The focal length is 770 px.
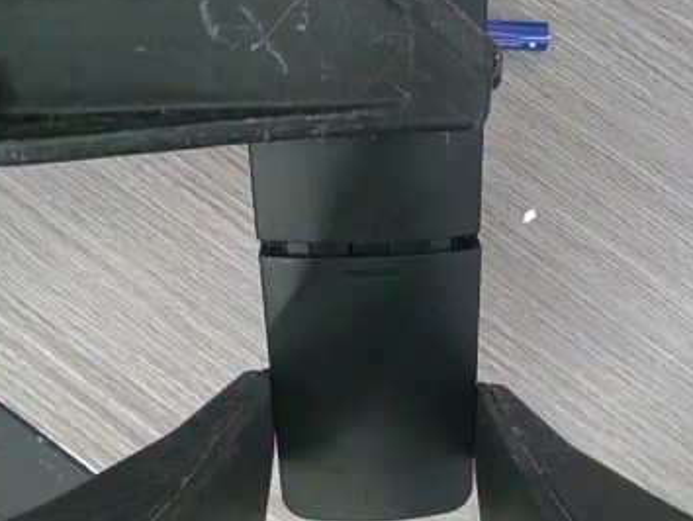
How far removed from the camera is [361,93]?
110 millimetres

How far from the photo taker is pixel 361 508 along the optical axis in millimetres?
148

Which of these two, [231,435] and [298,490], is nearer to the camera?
[231,435]

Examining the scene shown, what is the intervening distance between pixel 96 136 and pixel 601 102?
0.224 meters

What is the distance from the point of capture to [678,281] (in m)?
0.283

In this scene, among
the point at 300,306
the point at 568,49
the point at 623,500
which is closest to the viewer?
the point at 623,500

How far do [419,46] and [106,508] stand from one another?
72 mm

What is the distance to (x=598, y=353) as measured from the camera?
0.288 m

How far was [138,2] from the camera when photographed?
0.106m

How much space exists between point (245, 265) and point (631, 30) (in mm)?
171

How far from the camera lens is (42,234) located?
0.317 metres

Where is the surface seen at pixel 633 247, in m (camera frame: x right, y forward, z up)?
(0.108, 0.285, 0.005)

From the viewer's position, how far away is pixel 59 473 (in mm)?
321

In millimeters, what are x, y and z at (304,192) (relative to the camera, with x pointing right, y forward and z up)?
(-7, 129, 11)

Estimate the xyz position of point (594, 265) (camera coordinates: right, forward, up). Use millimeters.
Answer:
(94, 287, -2)

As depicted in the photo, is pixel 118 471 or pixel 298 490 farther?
pixel 298 490

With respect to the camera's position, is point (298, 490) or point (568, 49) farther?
point (568, 49)

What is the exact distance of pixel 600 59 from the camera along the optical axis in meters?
0.284

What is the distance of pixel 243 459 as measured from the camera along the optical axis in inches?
4.61

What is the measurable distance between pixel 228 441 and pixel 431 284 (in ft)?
0.148

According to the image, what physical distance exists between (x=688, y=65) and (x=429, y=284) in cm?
19.9

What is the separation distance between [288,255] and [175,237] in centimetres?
18.7

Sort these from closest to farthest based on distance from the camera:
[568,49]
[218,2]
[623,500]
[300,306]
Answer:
1. [623,500]
2. [218,2]
3. [300,306]
4. [568,49]
